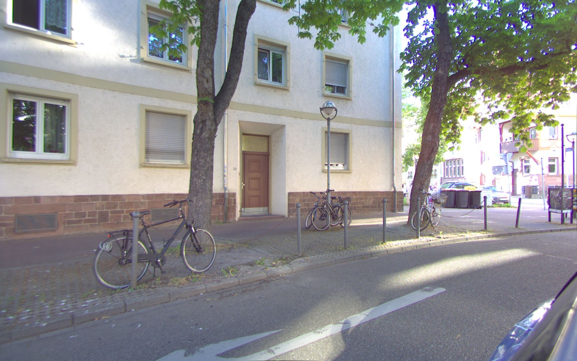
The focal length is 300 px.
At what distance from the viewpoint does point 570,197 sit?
35.4 feet

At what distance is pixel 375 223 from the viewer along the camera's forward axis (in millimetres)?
9932

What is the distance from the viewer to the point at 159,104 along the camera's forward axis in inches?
355

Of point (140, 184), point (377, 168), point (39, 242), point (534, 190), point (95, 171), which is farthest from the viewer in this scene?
point (534, 190)

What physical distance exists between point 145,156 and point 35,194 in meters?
2.72

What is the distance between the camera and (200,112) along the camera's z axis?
239 inches

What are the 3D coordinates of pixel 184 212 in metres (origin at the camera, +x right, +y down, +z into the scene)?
(-1.56, 0.53, 4.63)

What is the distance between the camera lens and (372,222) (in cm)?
1045

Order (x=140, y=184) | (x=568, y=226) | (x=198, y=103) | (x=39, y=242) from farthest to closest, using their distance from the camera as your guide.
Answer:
1. (x=568, y=226)
2. (x=140, y=184)
3. (x=39, y=242)
4. (x=198, y=103)

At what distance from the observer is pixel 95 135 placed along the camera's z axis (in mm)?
8076

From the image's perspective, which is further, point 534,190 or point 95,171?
point 534,190

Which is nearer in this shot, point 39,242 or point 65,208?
point 39,242

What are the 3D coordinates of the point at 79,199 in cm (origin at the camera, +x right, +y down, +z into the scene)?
(-533, 56, 776)

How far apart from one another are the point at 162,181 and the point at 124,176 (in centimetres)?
102

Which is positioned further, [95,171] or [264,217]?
[264,217]

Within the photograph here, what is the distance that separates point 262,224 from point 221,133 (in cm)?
327

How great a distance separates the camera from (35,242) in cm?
667

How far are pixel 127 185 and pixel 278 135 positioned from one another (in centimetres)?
553

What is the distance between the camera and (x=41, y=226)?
7.36 meters

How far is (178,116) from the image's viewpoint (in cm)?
950

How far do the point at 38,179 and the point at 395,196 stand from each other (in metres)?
12.6

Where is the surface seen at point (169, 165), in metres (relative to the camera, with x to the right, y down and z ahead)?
(-3.53, -0.35, 9.11)

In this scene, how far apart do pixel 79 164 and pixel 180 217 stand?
5.09 meters
